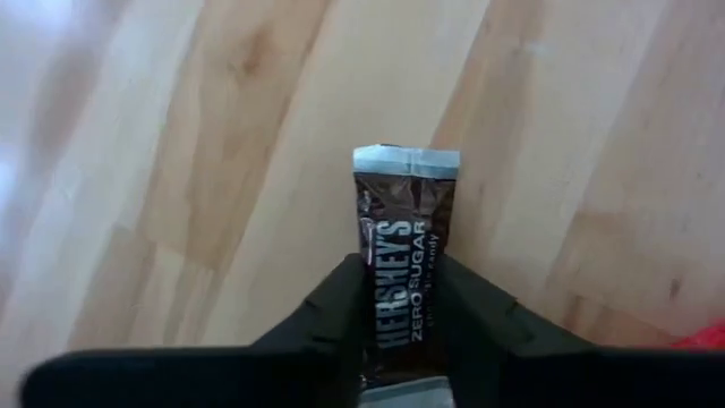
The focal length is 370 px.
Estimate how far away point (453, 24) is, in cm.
10.3
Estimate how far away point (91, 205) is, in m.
0.119
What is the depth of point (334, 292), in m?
0.079
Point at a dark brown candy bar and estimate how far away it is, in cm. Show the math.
Position in the image: (406, 176)
Endpoints: (406, 147), (406, 380)
Apparent size = 380 - 147 = 233 px
Physical size ~ 6.3 cm
Distance from the camera = focal length * physical size / apparent size = 370 * 6.3 / 233 = 10.0 cm
